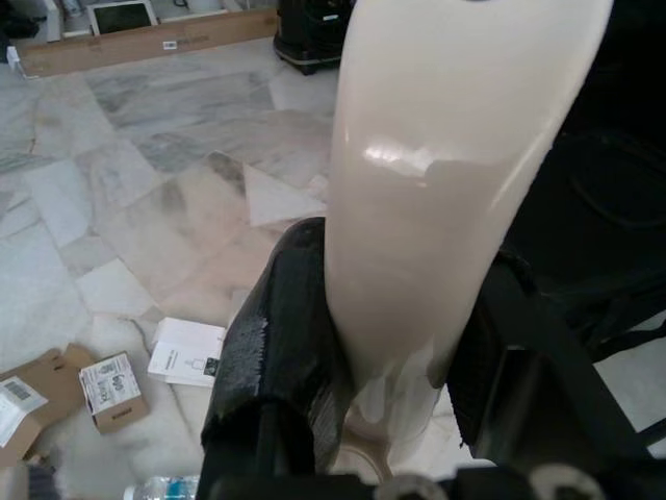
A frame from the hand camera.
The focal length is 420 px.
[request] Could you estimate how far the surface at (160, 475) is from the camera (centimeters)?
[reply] 70.3
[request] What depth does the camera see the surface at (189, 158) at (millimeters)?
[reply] 1237
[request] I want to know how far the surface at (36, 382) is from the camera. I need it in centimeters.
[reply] 77.5
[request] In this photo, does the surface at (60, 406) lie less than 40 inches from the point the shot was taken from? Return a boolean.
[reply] true
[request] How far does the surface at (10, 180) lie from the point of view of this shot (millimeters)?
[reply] 1166
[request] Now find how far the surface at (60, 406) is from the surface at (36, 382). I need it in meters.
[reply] 0.081
